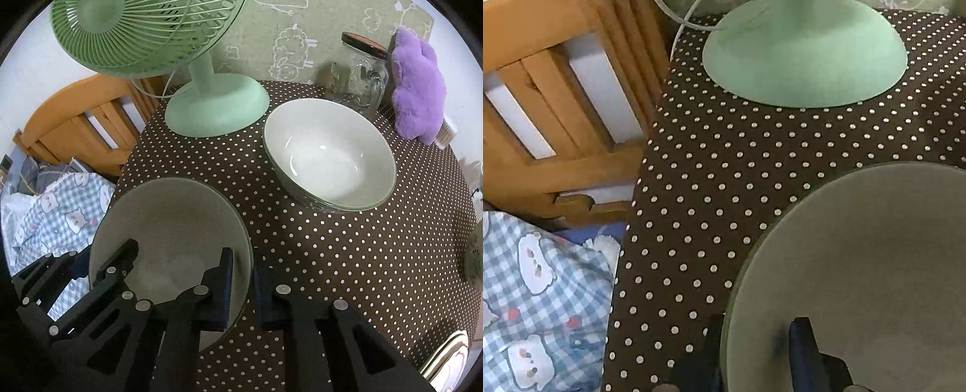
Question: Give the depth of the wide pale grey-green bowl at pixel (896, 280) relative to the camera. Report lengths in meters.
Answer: Roughly 0.126 m from the viewpoint.

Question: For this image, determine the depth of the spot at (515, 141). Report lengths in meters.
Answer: It's 0.501 m away.

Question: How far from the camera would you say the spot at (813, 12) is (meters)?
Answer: Around 0.247 m.

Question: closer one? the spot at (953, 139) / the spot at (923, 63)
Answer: Going with the spot at (953, 139).

